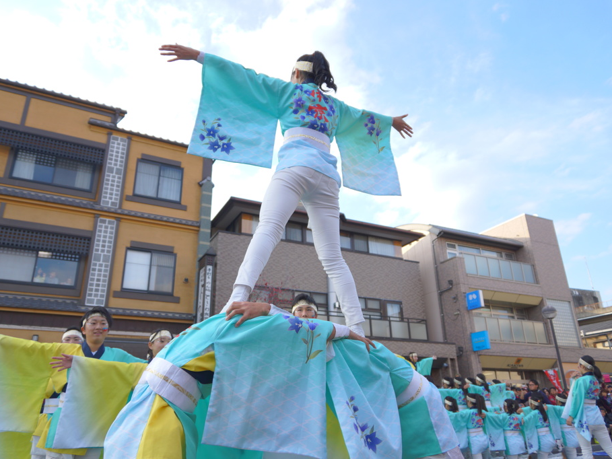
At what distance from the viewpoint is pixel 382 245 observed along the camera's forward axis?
64.5ft

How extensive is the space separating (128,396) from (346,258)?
1514cm

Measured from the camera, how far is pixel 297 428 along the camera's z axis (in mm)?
1943

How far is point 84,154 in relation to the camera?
538 inches

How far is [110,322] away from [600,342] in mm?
29767

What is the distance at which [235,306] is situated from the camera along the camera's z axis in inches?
81.4

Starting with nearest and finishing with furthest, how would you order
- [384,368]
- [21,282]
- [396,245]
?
[384,368], [21,282], [396,245]

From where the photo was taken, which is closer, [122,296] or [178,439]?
[178,439]

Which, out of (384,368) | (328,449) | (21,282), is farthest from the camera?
(21,282)

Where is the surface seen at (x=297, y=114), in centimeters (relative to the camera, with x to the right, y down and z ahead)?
(-6, -83, 319)

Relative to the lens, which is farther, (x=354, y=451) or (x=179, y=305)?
(x=179, y=305)

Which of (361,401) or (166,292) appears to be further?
(166,292)

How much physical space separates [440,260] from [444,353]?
4465 mm

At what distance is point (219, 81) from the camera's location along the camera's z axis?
3.17 m

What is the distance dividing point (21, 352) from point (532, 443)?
27.7 feet

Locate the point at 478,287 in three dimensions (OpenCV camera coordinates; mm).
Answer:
(7472, 2523, 19329)

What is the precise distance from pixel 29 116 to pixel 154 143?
3624 millimetres

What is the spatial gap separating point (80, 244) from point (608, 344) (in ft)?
90.3

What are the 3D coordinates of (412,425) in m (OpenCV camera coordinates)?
(0.60, 1.10, 2.49)

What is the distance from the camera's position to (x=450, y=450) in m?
2.51

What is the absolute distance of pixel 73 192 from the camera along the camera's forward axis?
13.4m

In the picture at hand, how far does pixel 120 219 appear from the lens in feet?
44.9

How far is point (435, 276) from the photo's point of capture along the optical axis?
65.1ft
